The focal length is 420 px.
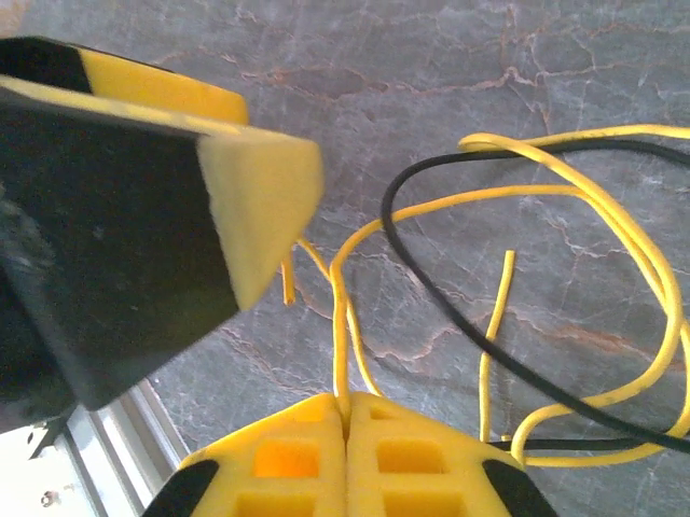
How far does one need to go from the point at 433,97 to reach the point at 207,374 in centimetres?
17.9

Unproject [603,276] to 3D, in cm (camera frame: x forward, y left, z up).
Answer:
(14.4, -8.8, -0.7)

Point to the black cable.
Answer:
(431, 291)

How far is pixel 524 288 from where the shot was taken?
0.156m

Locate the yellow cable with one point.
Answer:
(343, 323)

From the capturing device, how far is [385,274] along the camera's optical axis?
0.183 meters

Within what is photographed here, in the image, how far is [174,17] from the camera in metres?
0.282

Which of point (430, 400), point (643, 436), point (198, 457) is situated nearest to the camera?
point (198, 457)

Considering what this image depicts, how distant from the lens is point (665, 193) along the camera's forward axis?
0.139 metres

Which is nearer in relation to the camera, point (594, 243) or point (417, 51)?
point (594, 243)

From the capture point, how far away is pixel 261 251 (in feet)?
0.276

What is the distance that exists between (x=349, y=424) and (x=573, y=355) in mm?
105

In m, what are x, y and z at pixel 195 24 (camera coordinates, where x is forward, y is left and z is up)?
(0.270, 0.099, 0.149)

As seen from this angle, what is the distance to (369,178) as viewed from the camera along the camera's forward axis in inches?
7.62

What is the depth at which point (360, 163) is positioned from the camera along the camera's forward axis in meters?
0.197

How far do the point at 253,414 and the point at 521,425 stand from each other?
12.4cm

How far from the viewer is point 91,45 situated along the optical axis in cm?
33.0

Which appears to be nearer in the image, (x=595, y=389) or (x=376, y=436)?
(x=376, y=436)

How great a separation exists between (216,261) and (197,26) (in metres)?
0.252
